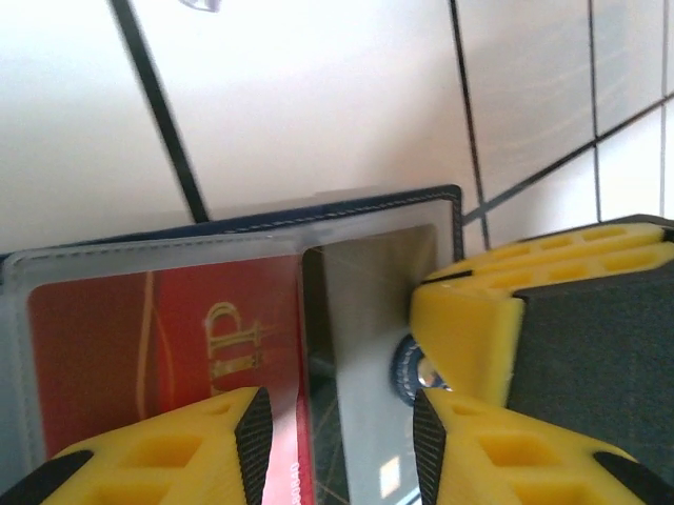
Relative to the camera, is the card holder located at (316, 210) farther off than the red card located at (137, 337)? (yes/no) Yes
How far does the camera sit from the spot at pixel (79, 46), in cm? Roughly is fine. 7 cm
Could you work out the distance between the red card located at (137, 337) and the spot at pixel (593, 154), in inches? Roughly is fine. 9 in
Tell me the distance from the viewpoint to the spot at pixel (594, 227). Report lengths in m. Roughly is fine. 0.12 m
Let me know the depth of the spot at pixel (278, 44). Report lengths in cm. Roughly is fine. 10 cm
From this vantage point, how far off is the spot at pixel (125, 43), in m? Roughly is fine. 0.08 m
